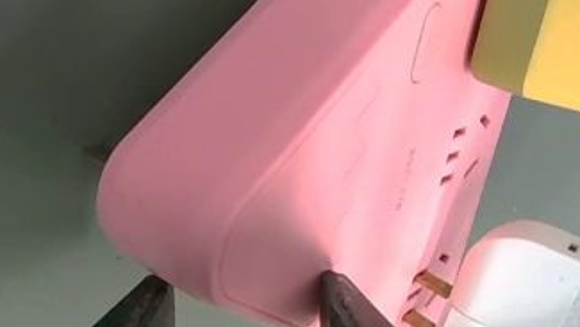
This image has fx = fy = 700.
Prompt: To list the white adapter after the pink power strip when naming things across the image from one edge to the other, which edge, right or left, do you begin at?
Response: left

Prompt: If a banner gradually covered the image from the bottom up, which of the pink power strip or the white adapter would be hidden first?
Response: the white adapter

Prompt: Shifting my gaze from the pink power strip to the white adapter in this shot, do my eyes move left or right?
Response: right

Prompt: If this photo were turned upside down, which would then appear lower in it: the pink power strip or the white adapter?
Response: the pink power strip

